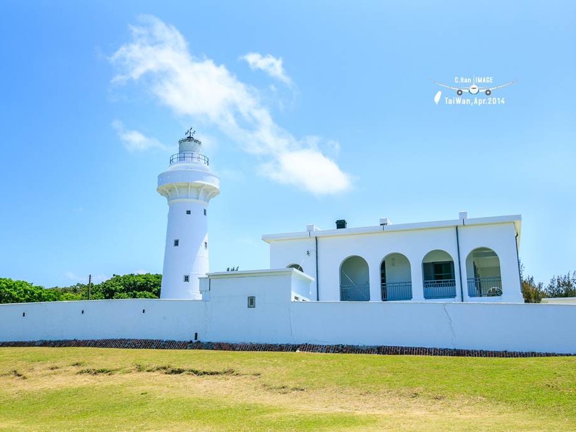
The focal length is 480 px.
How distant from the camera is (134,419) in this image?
30.2ft

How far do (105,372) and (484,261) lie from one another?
1768 cm

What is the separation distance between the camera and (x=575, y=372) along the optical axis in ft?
35.1

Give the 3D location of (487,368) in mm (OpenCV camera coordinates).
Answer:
(4908, 3758, 11816)

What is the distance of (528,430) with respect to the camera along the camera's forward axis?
7259 mm

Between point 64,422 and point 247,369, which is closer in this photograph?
point 64,422

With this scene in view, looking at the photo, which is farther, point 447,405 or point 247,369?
point 247,369

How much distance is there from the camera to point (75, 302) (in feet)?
62.1

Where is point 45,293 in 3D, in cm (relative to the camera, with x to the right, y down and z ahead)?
(-1572, 501, 3186)

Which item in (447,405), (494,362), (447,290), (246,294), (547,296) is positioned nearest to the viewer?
(447,405)

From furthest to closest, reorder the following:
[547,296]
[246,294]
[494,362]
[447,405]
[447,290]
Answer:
[547,296], [447,290], [246,294], [494,362], [447,405]

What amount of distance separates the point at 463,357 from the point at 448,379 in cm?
289

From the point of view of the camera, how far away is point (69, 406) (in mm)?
10615

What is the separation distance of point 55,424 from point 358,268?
51.9 ft

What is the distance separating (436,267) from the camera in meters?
21.9

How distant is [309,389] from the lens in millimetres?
10982

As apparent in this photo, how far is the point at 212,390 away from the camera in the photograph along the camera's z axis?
1144 cm

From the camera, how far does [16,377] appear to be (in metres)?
13.7

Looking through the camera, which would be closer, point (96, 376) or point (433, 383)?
point (433, 383)

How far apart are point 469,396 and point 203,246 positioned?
1604cm

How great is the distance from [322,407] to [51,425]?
5.08 metres

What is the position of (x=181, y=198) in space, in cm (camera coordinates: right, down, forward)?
(-518, -85, 2366)

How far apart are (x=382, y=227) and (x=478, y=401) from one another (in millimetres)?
12105
